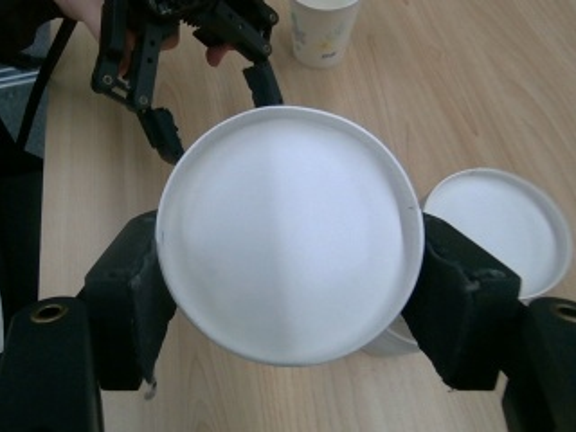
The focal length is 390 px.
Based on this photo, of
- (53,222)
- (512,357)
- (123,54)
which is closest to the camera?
(512,357)

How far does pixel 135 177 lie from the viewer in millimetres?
355

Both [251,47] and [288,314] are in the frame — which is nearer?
[288,314]

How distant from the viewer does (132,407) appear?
282 millimetres

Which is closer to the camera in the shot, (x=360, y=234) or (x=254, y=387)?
(x=360, y=234)

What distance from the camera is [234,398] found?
286 mm

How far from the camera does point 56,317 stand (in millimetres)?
64

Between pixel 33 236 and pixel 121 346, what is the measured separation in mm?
381

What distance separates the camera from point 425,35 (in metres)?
0.424

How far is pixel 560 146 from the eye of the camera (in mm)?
373

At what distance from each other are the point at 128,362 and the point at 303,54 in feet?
1.231

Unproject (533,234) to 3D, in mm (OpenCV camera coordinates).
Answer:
(200, 16, 340)

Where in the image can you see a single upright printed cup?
[324, 29]

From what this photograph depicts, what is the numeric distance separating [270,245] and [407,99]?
351 mm

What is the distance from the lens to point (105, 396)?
0.284 metres

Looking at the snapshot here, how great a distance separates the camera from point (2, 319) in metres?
0.301

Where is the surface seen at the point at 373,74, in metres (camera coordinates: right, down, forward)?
(0.085, -0.143, 0.403)
